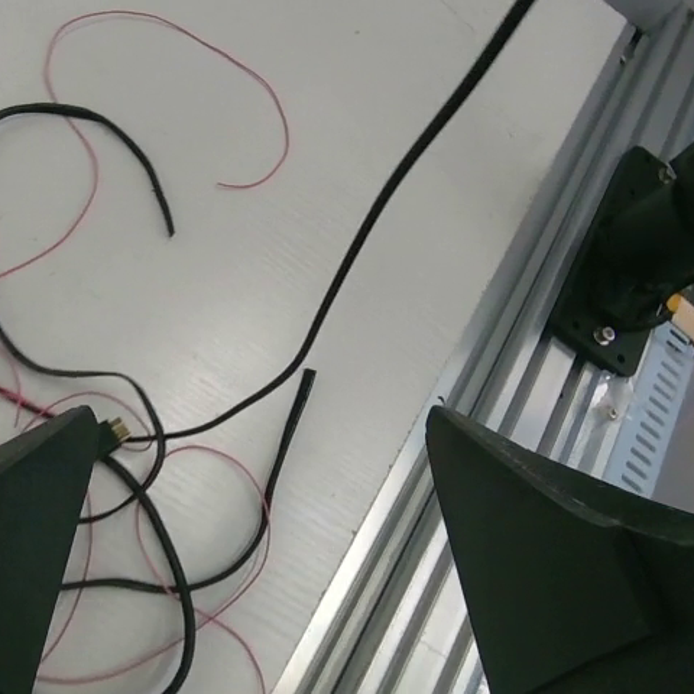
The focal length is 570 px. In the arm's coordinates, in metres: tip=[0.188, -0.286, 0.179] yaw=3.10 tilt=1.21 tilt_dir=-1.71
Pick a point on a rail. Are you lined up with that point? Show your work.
Rail: pixel (551, 259)
Going straight down, the gripper lands at: (189, 481)
Offset right in the image ≈ 0.259 m
Offset up in the image ≈ 0.165 m
Image right, in the arm's axes = (cos(yaw), sin(yaw)) = (cos(3.10), sin(3.10)) = (-0.999, 0.042)
Image up, in the arm's axes = (-sin(yaw), cos(yaw)) = (-0.042, -0.999)
Move = offset right · image right + offset up · image up = 0.259 · (-0.999, 0.042) + 0.165 · (-0.042, -0.999) = (-0.266, -0.154) m
Goal = tip + move = (0.188, -0.286) + (-0.266, -0.154) = (-0.078, -0.440) m
Length of the move = √((-0.266)² + (-0.154)²) = 0.307 m
Lined up (within 0.02 m)? 0.307 ≥ 0.02, so no
